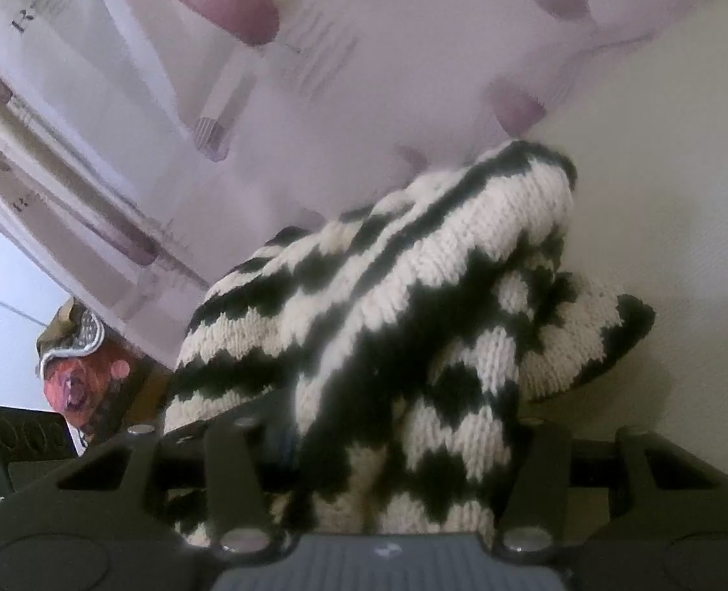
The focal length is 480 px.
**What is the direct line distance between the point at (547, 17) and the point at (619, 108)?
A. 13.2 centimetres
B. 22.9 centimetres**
A

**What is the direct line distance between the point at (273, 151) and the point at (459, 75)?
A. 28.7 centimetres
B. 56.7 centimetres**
A

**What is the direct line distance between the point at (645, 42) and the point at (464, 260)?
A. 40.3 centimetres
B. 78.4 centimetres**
A

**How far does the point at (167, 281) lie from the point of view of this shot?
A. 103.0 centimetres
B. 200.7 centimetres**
A

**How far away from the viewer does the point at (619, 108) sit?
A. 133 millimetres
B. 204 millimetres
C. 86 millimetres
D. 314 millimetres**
D

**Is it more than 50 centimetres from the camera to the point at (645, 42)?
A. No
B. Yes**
A

